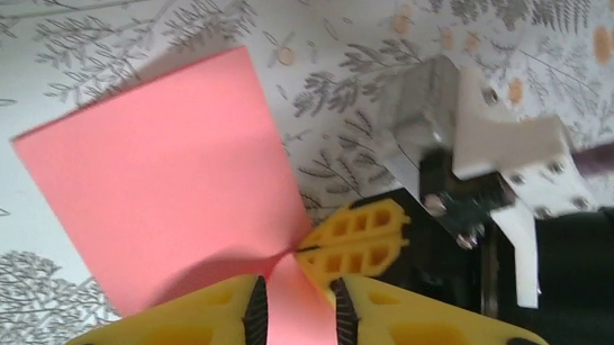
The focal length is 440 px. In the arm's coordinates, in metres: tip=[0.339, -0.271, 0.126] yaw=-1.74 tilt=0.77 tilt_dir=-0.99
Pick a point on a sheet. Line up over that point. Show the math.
Sheet: pixel (160, 174)
Spot straight below the gripper: (148, 228)
Gap right in the picture ≈ 0.005 m
Gap up in the picture ≈ 0.023 m
Picture right, in the arm's axes = (cos(yaw), sin(yaw)) = (cos(-1.74), sin(-1.74)) = (-0.168, -0.986)
Picture up, in the arm's axes = (-sin(yaw), cos(yaw)) = (0.986, -0.168)
Move = gap right * picture right + gap up * picture up = 0.005 * (-0.168, -0.986) + 0.023 * (0.986, -0.168) = (0.022, -0.009) m
Goal = tip + move = (0.339, -0.271) + (0.022, -0.009) = (0.361, -0.280) m
Length of the move = sqrt(0.022^2 + (-0.009)^2) = 0.024 m
Lined up to begin with (within 0.02 m)? 0.024 >= 0.02, so no
